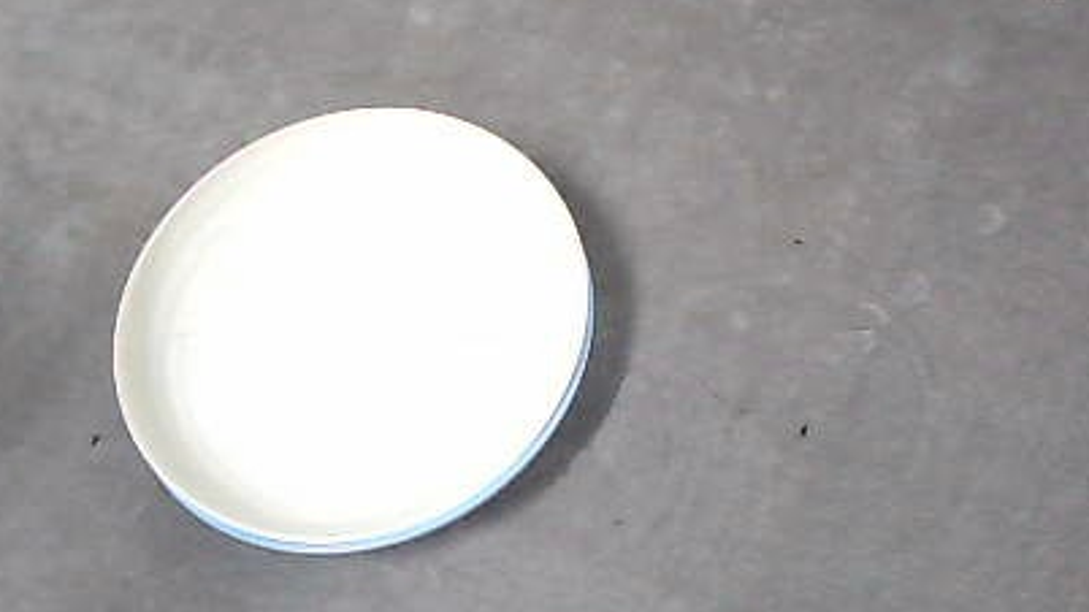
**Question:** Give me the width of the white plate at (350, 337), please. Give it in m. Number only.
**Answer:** 0.201

